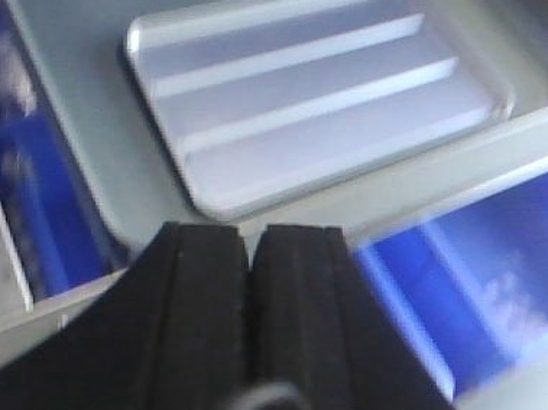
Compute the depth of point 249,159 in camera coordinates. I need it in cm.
~44.2 centimeters
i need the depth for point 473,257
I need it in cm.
~110.5 centimeters
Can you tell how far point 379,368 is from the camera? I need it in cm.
~8.4 centimeters
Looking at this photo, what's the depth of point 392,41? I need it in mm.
~538 millimeters
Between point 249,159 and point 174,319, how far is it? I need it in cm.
~35.7 centimeters
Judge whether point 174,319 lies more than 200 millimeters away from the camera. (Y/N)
N
